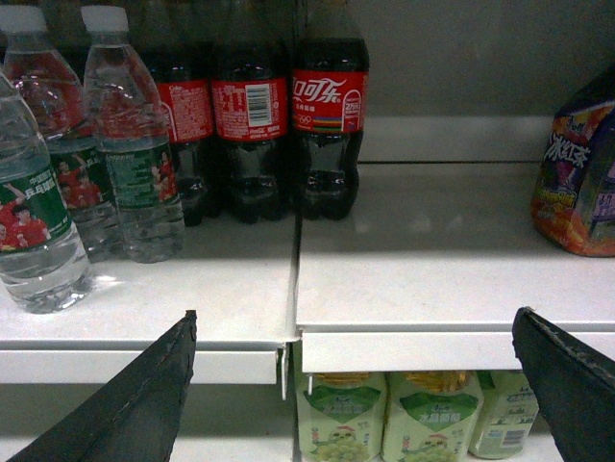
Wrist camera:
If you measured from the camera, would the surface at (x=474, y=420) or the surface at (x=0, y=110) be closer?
The surface at (x=0, y=110).

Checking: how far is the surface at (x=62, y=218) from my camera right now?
12.1 inches.

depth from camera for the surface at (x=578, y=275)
13.9 inches.

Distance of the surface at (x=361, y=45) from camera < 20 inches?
Yes.

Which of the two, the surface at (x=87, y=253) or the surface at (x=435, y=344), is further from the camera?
The surface at (x=87, y=253).

